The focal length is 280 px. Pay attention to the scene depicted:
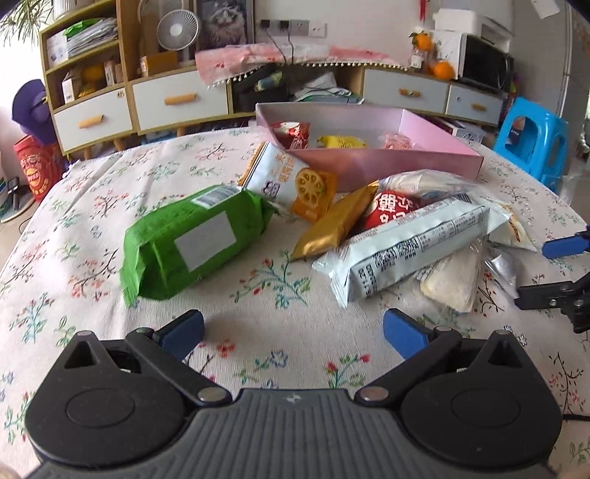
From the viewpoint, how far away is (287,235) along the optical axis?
20.4 centimetres

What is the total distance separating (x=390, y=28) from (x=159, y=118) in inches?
46.30

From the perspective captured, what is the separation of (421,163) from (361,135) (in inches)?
6.68

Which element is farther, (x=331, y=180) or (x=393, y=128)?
(x=393, y=128)

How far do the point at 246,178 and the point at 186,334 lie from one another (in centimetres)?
12.7

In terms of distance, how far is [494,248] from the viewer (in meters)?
0.190

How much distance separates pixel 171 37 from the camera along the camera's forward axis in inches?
29.50

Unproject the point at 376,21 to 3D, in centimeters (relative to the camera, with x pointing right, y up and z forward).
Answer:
(41.2, 112.9, 95.2)

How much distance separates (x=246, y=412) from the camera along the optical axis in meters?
0.053

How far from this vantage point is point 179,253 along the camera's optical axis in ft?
0.470

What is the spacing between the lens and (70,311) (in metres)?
0.143

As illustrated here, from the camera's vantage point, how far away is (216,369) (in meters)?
0.127

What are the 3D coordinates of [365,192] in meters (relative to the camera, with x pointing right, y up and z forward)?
(0.057, 0.045, 0.205)

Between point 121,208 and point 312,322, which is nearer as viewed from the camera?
point 312,322

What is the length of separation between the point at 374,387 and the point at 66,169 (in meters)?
1.444

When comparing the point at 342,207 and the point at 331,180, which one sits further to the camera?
the point at 331,180

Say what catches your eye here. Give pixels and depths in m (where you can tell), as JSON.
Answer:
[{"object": "long white packet", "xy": [409, 251], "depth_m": 0.148}, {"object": "green packet", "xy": [192, 240], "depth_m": 0.148}, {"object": "low cabinet", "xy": [177, 103], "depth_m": 0.849}, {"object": "blue plastic stool", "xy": [531, 144]}, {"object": "pink box", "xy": [413, 162], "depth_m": 0.245}, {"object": "gold packet", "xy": [336, 225], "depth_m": 0.170}]

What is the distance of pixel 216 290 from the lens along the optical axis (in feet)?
0.542
